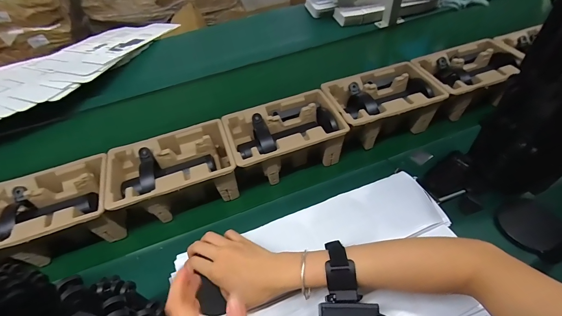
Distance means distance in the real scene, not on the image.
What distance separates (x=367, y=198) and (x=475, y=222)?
8.53 inches

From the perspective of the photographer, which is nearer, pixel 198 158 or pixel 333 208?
pixel 333 208

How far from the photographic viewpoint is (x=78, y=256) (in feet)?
1.869

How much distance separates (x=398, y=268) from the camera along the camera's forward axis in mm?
344

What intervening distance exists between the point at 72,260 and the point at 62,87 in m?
0.505

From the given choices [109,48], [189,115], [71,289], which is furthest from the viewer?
[189,115]

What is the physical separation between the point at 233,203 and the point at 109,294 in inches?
11.08

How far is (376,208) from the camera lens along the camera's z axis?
1.489ft

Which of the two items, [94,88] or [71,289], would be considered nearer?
[71,289]

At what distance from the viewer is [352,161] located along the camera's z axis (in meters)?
0.638

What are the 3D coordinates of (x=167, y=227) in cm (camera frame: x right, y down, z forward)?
(-23.3, 14.4, 59.2)

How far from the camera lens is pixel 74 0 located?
167.2 cm

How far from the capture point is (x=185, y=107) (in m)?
1.118

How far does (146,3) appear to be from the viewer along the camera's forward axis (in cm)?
177.3

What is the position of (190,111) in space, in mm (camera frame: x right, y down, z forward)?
(-355, -182, 1130)

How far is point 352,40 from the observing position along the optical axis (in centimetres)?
106.9

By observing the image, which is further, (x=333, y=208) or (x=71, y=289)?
(x=333, y=208)

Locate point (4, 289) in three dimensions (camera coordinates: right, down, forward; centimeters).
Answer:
(-34.7, 16.5, 36.1)

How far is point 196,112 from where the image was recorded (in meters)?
1.135

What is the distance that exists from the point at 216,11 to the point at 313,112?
1646 millimetres

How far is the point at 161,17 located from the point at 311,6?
3.993ft

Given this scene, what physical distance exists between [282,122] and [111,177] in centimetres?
34.2

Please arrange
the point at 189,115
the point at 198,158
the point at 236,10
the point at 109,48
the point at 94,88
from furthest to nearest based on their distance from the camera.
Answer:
the point at 236,10 → the point at 189,115 → the point at 109,48 → the point at 94,88 → the point at 198,158
